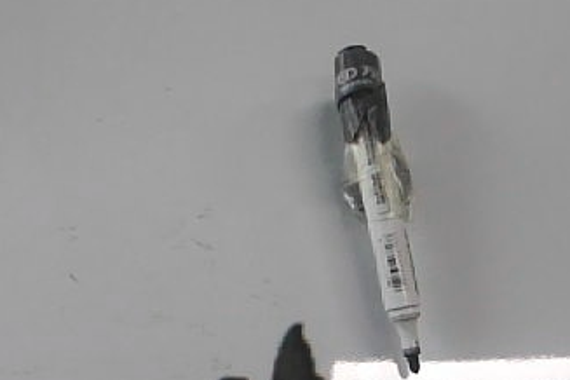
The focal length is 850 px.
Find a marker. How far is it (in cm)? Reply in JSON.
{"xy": [380, 211], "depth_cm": 34.6}
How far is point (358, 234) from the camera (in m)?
0.368
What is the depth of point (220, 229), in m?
0.369
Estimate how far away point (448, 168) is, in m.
0.376
